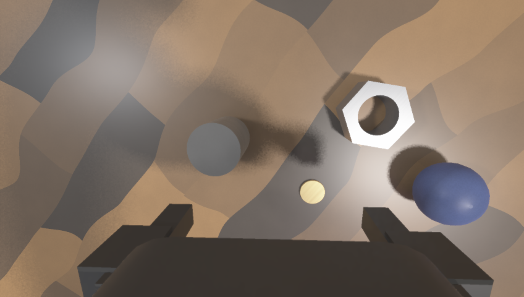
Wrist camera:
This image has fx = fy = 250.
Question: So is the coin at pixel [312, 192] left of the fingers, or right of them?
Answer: Looks like right.

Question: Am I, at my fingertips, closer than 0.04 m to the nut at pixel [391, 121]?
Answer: No

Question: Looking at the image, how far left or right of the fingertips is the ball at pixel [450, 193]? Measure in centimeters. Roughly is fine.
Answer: Something like 10 cm to the right.

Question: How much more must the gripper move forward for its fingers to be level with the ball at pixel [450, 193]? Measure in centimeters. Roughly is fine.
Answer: Still 2 cm.

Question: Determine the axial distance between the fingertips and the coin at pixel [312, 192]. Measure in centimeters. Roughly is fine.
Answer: I'd say 5 cm.

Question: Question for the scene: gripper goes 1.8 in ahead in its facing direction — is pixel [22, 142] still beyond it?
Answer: Yes

